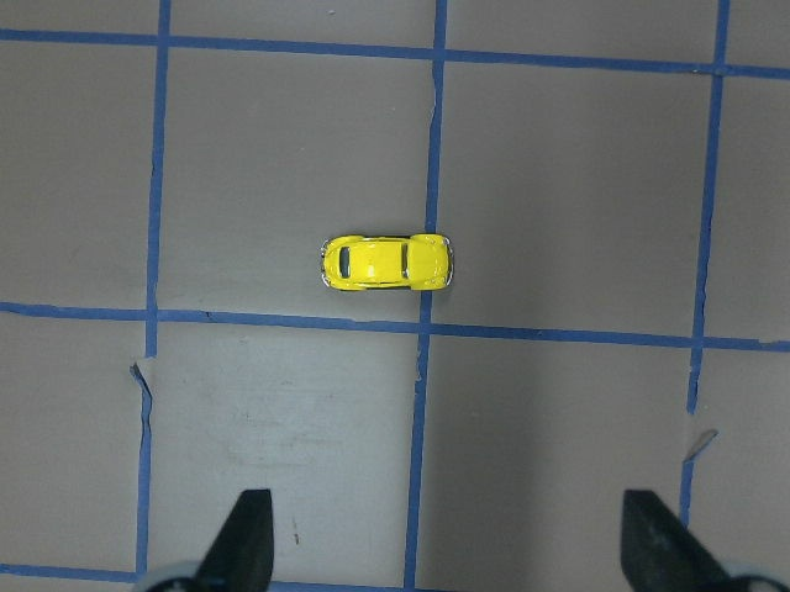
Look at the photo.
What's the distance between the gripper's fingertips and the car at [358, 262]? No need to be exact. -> 33 cm
